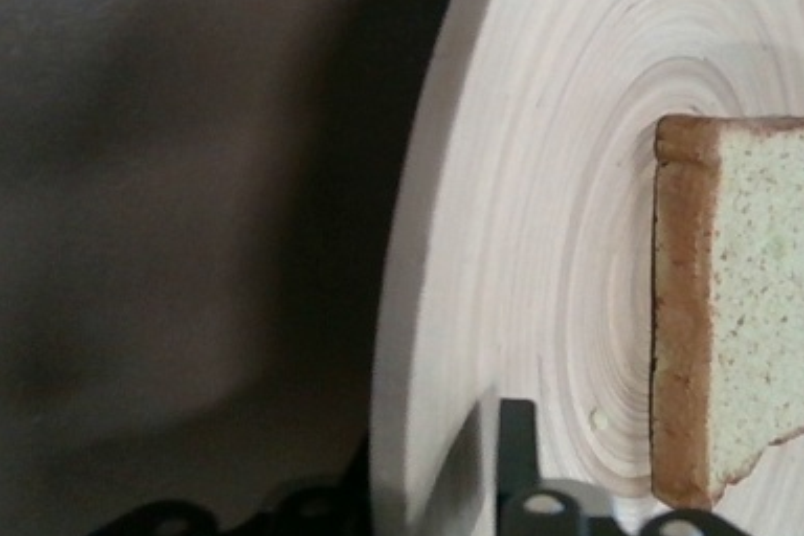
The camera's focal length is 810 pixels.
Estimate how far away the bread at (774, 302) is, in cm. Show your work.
Real size ≈ 10.8 cm
Endpoints: (772, 444), (777, 117)
Apparent size = √((777 − 772)² + (444 − 117)²) = 327 px
Depth = focal length × real size ÷ apparent size = 810 × 10.8 ÷ 327 = 26.8 cm
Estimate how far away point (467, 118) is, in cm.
11.6
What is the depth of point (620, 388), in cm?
23.4
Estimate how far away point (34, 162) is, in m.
0.123
